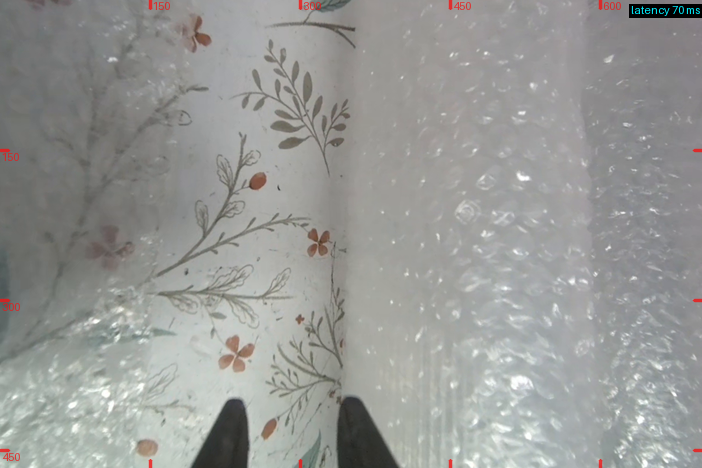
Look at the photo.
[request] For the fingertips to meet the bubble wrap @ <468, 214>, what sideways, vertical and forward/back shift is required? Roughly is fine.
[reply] It's 0.05 m right, 0.03 m up and 0.04 m forward.
